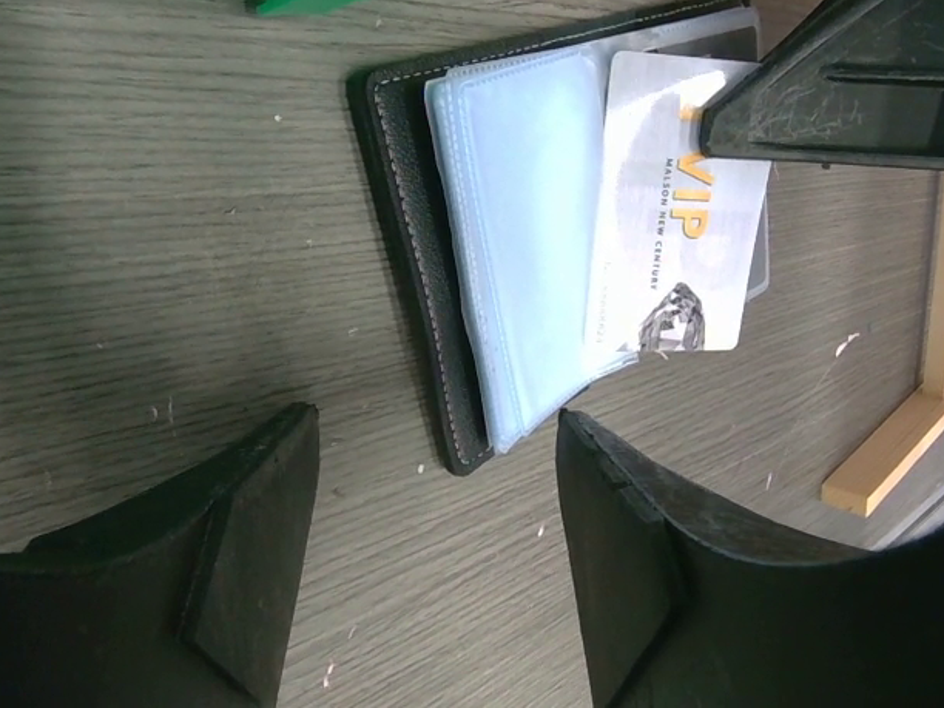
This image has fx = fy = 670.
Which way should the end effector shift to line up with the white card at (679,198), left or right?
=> right
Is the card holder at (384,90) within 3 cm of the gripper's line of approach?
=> no
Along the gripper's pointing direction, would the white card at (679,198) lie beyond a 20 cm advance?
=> no
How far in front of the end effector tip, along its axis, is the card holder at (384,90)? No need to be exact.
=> approximately 5 cm
